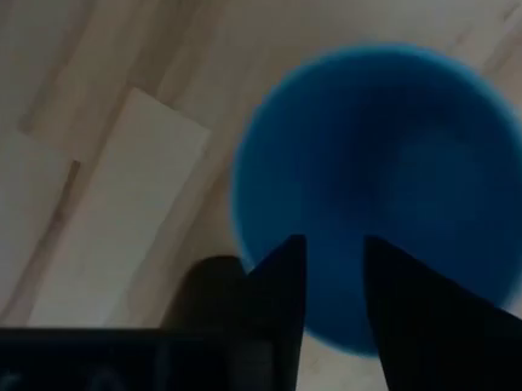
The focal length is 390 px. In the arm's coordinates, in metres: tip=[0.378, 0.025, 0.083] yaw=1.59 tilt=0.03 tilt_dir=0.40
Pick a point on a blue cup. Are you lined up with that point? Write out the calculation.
Blue cup: at (385, 155)
Spot straight below the gripper: (325, 180)
Gap right in the picture ≈ 0.028 m
Gap up in the picture ≈ 0.007 m
Picture right, in the arm's axes = (cos(yaw), sin(yaw)) = (cos(1.59), sin(1.59)) = (-0.019, 1.000)
Picture up, in the arm's axes = (-sin(yaw), cos(yaw)) = (-1.000, -0.019)
Move = gap right × picture right + gap up × picture up = 0.028 × (-0.019, 1.000) + 0.007 × (-1.000, -0.019) = (-0.008, 0.028) m
Goal = tip + move = (0.378, 0.025) + (-0.008, 0.028) = (0.370, 0.053) m
Distance to move = √((-0.008)² + 0.028²) = 0.029 m
Lined up (within 0.02 m)? 0.029 ≥ 0.02, so no
